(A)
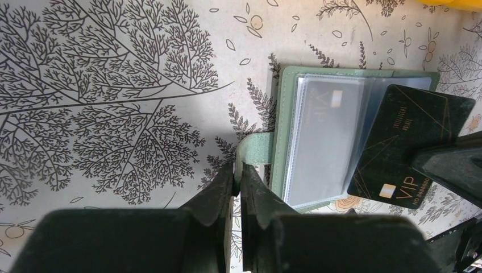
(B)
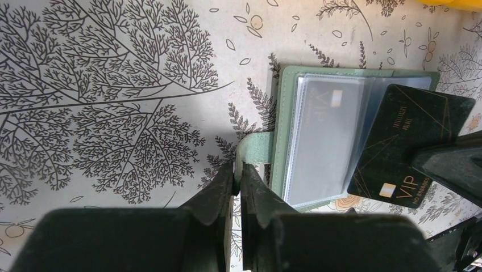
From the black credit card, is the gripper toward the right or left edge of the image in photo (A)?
left
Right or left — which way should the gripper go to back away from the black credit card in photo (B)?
left
